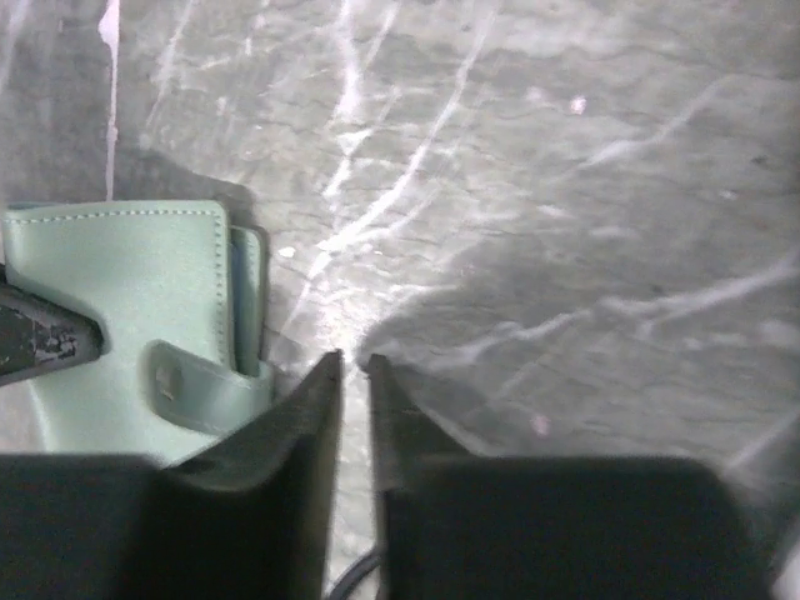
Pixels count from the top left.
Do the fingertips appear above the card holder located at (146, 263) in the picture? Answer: no
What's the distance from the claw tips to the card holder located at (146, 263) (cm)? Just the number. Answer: 7.3
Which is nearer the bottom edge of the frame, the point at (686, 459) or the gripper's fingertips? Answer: the point at (686, 459)
